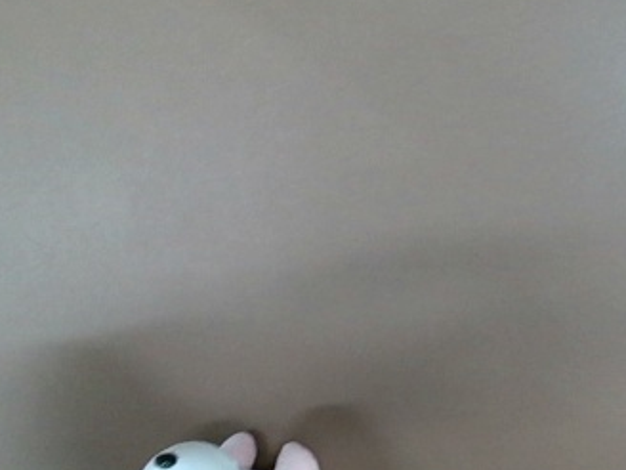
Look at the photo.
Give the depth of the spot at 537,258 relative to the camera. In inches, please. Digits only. 20.0
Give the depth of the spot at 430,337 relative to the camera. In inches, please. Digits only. 21.3
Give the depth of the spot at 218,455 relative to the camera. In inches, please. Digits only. 19.4
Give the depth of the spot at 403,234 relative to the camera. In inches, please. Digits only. 21.2
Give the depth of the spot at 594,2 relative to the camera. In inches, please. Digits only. 18.8
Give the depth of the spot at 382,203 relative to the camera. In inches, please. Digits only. 21.4
